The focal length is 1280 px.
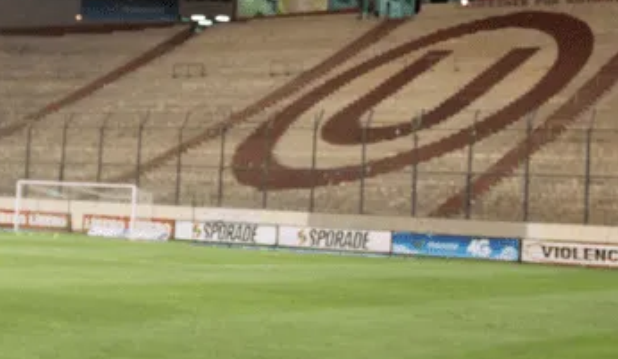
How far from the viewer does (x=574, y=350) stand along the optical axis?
16499 millimetres

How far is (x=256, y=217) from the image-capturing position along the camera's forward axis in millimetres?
48316

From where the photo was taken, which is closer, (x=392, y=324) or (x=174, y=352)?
(x=174, y=352)

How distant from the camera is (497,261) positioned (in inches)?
1697

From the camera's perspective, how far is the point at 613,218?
151ft

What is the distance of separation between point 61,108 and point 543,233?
31.7m

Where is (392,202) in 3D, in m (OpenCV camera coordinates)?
(3.20, 0.90, 50.07)

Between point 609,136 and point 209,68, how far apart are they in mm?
26300

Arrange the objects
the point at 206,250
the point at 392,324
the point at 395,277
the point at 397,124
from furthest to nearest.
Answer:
the point at 397,124 → the point at 206,250 → the point at 395,277 → the point at 392,324

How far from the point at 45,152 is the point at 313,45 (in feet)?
62.0

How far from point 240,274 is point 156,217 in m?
21.5

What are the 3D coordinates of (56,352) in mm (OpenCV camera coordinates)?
(-2677, 1838, 13449)

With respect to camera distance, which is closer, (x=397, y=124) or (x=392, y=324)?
(x=392, y=324)

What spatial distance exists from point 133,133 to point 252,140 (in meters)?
6.29

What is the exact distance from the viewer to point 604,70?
60531 millimetres

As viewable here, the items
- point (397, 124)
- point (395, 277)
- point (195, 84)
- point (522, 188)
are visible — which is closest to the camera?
point (395, 277)

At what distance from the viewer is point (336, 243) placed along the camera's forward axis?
45.6 m

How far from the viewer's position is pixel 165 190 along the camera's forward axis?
54979 mm

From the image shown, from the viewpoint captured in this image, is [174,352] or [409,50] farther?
[409,50]

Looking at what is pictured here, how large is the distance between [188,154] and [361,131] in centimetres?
783

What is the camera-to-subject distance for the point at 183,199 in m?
54.0

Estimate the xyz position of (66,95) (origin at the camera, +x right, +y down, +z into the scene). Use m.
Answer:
(-13.20, -4.59, 69.40)

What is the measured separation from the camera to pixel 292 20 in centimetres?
7932
